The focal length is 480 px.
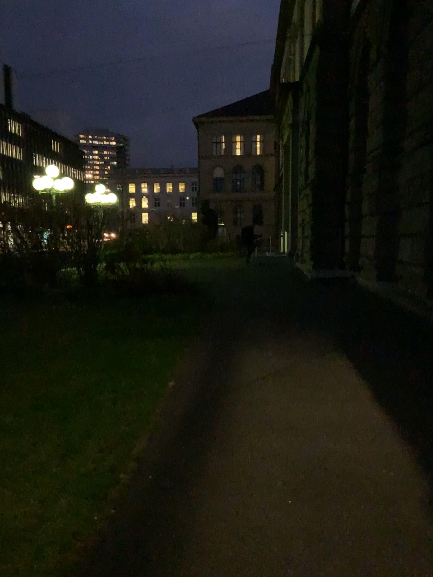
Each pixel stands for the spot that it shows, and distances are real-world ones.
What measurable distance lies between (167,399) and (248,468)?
1399mm

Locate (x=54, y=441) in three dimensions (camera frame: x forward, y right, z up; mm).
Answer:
(3322, -1121, -1109)

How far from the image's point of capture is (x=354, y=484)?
8.96ft

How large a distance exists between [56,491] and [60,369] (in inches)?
90.7

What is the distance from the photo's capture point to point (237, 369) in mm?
4945

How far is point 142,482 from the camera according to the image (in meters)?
2.82

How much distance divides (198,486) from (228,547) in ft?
1.74

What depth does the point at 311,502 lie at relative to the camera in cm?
257

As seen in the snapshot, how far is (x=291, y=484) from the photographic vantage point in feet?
9.04

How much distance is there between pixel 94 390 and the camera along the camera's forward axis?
4.36m

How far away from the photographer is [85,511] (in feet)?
8.27

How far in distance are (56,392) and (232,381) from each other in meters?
1.62

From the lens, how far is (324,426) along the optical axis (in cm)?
353

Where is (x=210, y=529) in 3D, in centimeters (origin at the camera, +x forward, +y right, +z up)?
(238, -3, -123)

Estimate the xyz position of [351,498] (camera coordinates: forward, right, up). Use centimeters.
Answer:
(260, 74, -118)

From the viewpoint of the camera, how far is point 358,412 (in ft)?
12.3
